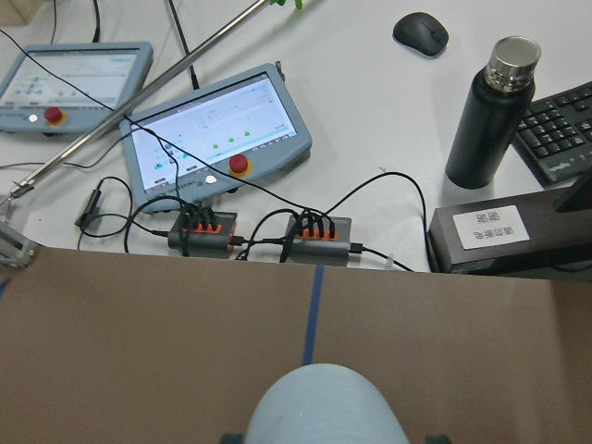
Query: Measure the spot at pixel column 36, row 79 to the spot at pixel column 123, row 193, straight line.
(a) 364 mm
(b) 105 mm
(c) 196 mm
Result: a
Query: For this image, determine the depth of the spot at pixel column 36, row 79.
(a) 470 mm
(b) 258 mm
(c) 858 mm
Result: c
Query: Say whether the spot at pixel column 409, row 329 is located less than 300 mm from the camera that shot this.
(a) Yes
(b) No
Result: b
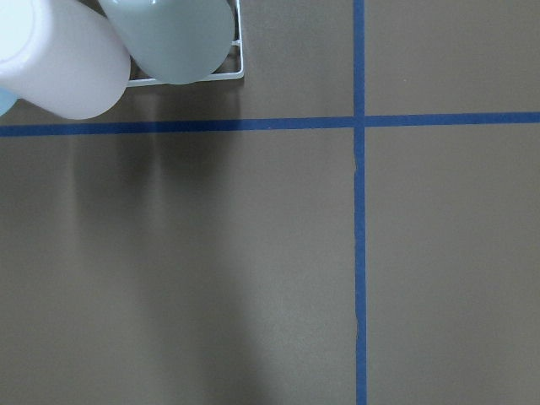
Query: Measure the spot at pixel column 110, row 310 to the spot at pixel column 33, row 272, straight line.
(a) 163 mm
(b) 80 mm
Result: b
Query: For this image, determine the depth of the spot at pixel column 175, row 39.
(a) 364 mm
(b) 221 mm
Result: b
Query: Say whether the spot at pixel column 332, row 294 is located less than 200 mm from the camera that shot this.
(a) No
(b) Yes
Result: a
